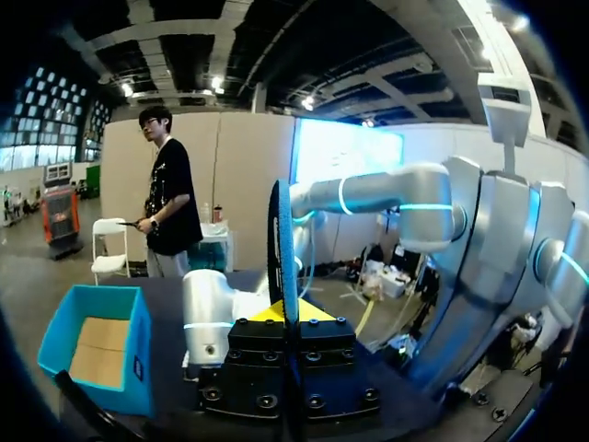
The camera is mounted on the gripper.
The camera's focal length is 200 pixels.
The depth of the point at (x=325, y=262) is 107 inches.
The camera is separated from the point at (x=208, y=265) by 64 inches.
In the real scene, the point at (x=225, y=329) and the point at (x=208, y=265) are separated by 58 inches, point to point.
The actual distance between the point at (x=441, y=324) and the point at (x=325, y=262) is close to 86 inches.
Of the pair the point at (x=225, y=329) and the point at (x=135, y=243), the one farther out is the point at (x=135, y=243).
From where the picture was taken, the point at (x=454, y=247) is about 18 inches away.
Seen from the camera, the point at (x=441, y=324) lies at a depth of 22 inches.
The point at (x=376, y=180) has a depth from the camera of 15 inches.
